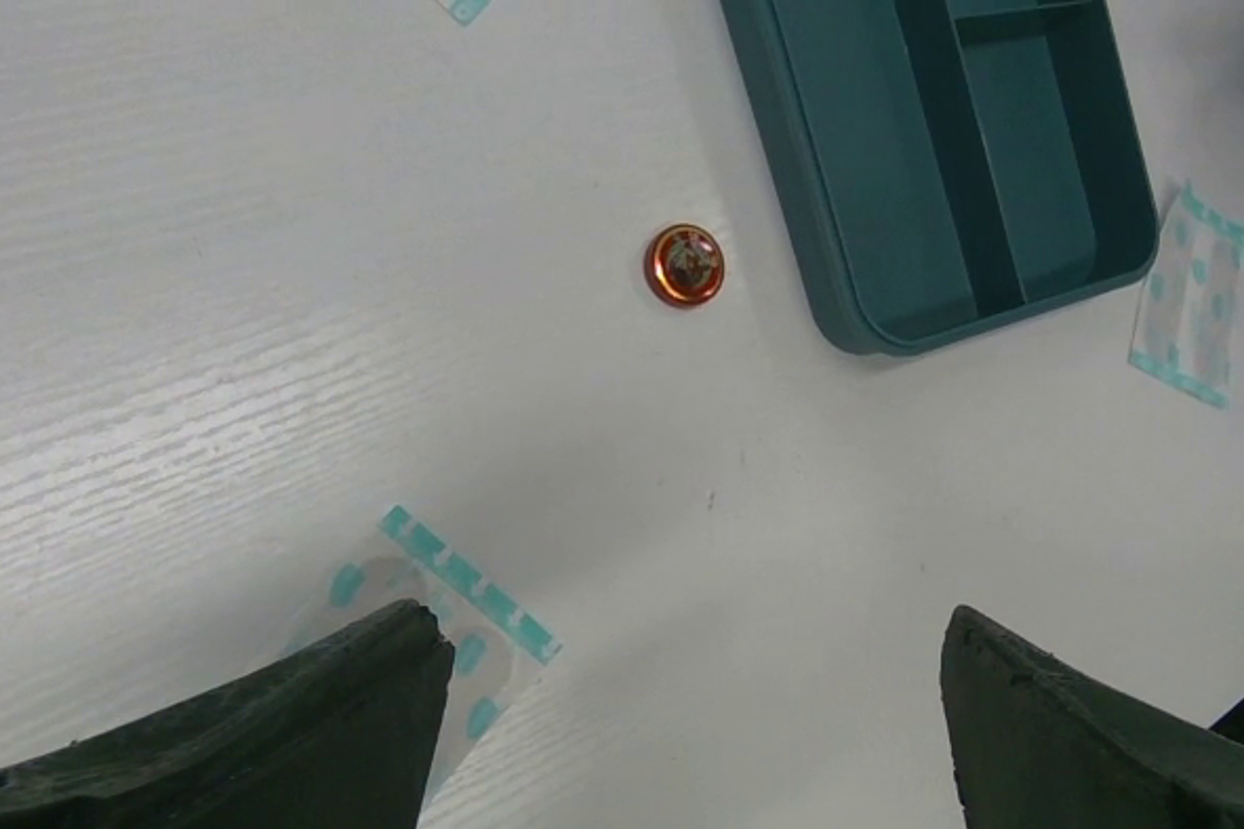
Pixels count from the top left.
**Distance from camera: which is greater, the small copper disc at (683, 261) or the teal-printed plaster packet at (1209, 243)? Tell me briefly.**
The teal-printed plaster packet is farther.

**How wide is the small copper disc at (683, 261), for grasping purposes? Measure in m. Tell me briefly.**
I'd estimate 0.026m.

